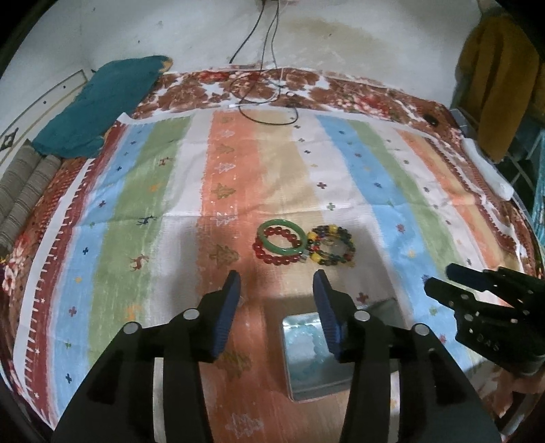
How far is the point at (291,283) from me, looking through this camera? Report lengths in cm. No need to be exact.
about 28 cm
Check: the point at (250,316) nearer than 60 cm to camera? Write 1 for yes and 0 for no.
1
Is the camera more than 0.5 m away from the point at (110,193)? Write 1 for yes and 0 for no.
0
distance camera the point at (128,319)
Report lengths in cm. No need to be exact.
about 21 cm
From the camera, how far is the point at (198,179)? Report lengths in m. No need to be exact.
about 0.38 m
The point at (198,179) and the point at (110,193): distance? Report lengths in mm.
about 205 mm
